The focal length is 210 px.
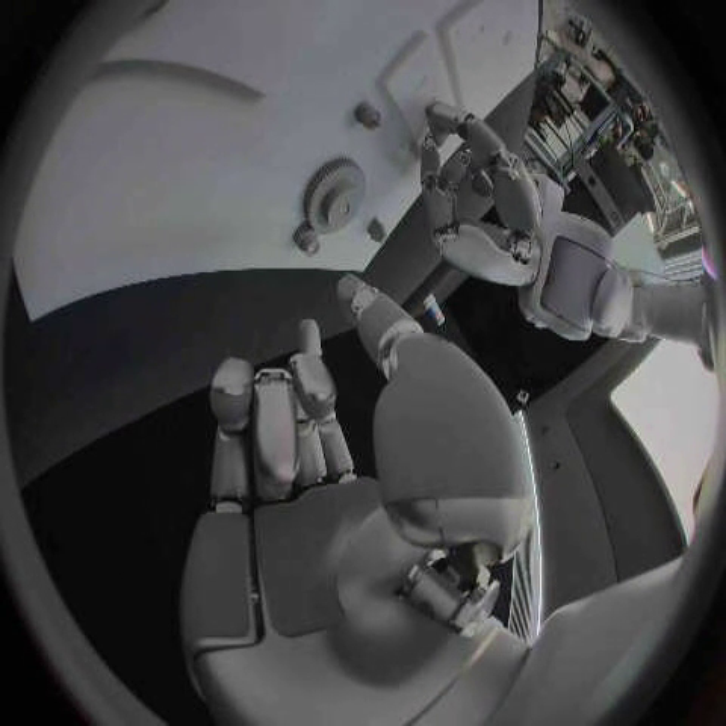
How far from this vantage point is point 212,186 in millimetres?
87

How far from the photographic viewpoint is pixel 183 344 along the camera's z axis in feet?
0.536

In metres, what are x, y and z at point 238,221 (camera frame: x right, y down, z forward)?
(-0.087, -0.082, 0.120)

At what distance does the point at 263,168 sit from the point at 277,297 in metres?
0.139

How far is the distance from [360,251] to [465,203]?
296 mm

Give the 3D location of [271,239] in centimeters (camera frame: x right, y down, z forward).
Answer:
(-7.5, -8.5, 15.6)

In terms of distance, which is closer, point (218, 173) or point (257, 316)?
point (218, 173)

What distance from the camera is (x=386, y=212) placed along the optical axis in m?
0.237

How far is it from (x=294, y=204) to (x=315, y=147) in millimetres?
43

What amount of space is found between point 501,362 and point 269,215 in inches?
139.22

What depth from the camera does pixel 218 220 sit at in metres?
0.107

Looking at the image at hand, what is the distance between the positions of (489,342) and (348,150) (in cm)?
349.3

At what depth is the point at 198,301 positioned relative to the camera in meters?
0.146

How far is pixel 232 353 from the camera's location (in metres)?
0.243

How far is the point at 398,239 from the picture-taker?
0.328 m

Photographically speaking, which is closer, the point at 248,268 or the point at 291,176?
the point at 291,176

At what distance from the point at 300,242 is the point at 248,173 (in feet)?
0.239

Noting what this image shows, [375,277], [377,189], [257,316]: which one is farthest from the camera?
[375,277]

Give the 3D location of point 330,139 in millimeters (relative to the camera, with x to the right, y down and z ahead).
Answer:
(-20, -131, 115)

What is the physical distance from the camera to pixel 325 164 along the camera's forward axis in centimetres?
13.1

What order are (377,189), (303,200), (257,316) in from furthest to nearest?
(257,316), (377,189), (303,200)

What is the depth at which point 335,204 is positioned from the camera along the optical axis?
0.147 metres

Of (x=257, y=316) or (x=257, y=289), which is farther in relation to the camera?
(x=257, y=316)
